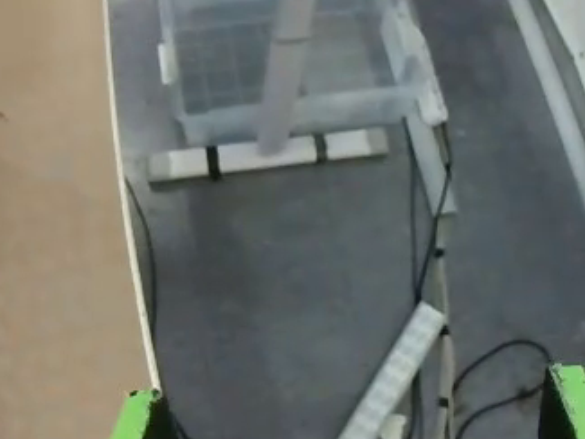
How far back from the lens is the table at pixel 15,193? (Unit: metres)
0.37 m
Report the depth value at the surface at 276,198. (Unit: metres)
1.34 m
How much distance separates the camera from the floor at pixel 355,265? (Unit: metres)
1.31 m
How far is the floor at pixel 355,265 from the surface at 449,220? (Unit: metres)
0.23 m
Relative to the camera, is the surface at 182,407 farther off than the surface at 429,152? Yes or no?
no
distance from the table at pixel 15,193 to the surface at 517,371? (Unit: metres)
1.12 m
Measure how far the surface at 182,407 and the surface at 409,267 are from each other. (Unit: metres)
0.53 m
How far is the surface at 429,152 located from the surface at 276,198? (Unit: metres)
0.35 m
